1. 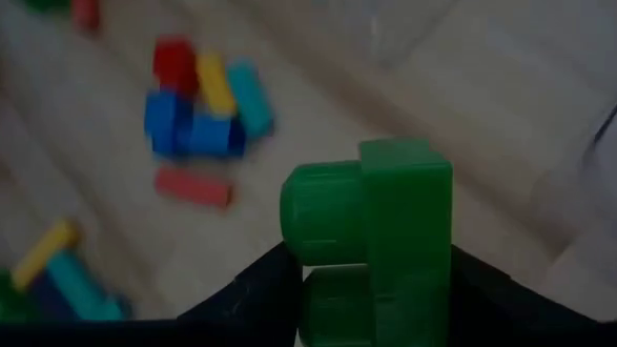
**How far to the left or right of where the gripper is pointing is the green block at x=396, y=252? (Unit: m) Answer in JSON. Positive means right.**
{"right_m": 0.005}

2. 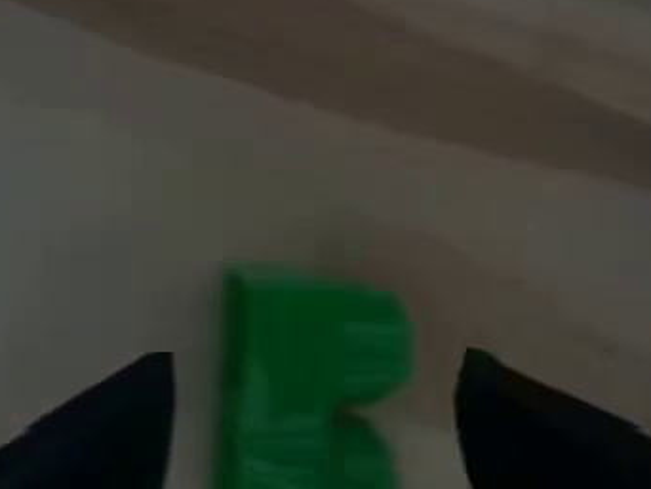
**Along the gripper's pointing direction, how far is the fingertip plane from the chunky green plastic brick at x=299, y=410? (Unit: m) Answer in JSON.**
{"answer_m": 0.009}

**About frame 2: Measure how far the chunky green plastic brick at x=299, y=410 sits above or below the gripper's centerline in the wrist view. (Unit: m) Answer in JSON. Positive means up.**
{"up_m": -0.013}

